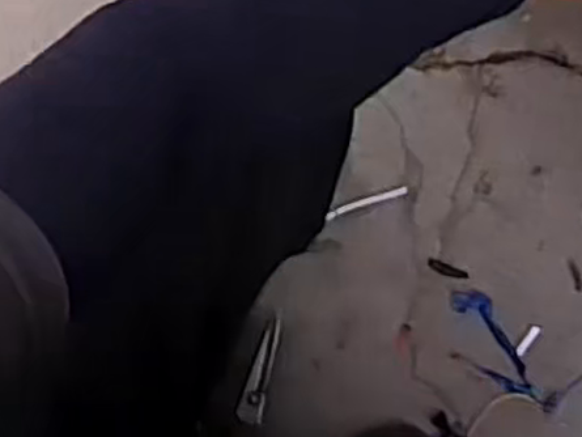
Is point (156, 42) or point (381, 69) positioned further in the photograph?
point (381, 69)

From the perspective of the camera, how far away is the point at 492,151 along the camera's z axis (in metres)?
0.903

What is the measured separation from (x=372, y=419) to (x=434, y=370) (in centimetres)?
7.6

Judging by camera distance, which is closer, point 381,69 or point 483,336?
point 381,69

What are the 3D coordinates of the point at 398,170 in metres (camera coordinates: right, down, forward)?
(0.100, -0.043, 0.884)

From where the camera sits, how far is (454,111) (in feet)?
2.958

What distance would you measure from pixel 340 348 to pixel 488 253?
0.554 ft

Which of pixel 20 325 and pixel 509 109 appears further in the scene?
pixel 509 109

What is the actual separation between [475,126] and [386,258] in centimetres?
15.3

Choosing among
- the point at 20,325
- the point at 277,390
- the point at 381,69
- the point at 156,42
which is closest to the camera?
the point at 20,325

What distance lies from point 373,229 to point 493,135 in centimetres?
14.8

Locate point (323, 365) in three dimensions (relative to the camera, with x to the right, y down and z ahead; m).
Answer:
(0.031, 0.140, 0.865)

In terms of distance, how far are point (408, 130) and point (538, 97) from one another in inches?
5.15

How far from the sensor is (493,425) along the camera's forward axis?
2.891 ft

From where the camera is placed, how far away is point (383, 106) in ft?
2.913

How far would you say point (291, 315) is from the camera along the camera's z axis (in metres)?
0.860

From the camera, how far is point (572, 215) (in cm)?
91.1

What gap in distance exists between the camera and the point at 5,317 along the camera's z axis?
0.261 metres

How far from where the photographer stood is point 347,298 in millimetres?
873

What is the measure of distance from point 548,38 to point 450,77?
4.39 inches

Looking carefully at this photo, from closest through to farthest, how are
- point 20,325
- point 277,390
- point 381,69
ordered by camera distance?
point 20,325
point 381,69
point 277,390

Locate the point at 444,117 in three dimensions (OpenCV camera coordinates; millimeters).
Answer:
(144, -94, 899)

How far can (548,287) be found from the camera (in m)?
0.901
